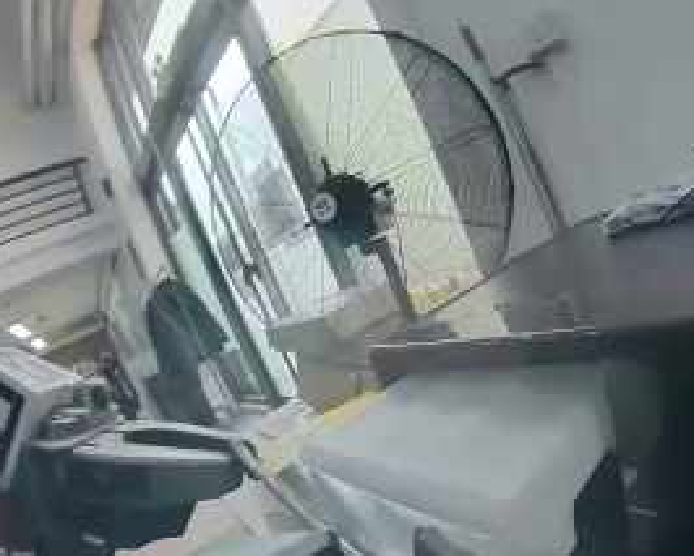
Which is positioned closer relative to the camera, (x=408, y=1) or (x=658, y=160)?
(x=658, y=160)

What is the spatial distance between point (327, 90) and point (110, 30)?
3.97 metres

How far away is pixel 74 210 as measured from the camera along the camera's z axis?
4.89 metres

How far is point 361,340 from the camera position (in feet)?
4.50

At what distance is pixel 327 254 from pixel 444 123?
126.0cm

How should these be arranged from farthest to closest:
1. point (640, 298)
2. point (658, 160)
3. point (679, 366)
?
point (658, 160) → point (640, 298) → point (679, 366)

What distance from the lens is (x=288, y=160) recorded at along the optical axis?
2145mm

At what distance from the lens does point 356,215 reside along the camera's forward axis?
36.59 inches

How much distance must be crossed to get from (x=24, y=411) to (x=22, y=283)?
5.68m

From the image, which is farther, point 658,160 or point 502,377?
point 658,160

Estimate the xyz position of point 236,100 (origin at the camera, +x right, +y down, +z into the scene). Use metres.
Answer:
(-0.649, -1.047, 2.232)

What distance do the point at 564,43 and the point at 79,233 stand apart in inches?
222.16

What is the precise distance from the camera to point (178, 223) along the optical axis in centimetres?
388.9

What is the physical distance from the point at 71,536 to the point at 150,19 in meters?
4.08

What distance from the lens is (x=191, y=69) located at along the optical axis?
8.517 feet

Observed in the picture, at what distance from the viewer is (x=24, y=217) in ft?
14.67

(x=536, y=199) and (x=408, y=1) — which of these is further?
(x=408, y=1)

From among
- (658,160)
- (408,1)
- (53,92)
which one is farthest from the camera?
(53,92)

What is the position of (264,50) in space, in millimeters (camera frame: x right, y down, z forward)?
(-455, -1253, 2052)

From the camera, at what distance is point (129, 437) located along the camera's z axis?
9.67 inches

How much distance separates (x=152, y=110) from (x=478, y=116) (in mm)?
3213

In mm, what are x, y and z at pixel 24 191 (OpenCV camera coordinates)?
(-4316, -1270, 4550)

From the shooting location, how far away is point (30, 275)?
4.34 metres
